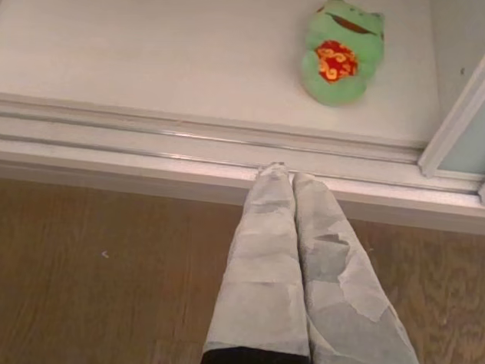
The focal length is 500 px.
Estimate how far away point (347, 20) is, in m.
0.749
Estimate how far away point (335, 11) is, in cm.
75.7
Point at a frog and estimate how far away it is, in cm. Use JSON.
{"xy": [344, 38], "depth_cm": 74.5}
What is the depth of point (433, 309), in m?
0.725
